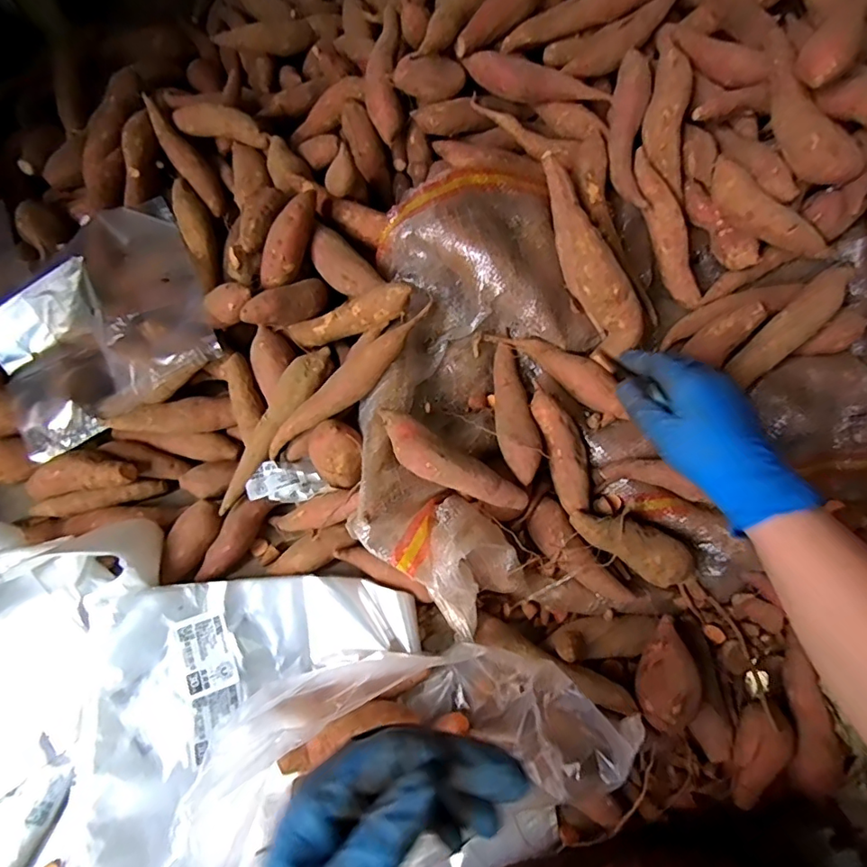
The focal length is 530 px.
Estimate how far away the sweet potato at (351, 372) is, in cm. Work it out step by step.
Edge pixels: (270, 457), (431, 302)
Actual size ≈ 18.8 cm
Apparent size = √((431 − 270)² + (457 − 302)²) = 223 px
Depth = focal length × actual size / apparent size = 530 × 18.8 / 223 = 44.7 cm
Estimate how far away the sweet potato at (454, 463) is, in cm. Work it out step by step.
Edge pixels: (379, 416), (523, 510)
Actual size ≈ 13.5 cm
Apparent size = √((523 − 379)² + (510 − 416)²) = 172 px
Depth = focal length × actual size / apparent size = 530 × 13.5 / 172 = 41.6 cm
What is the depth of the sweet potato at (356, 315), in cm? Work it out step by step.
Edge pixels: (295, 343), (412, 291)
Actual size ≈ 11.2 cm
Apparent size = √((412 − 295)² + (343 − 291)²) = 128 px
Depth = focal length × actual size / apparent size = 530 × 11.2 / 128 = 46.4 cm
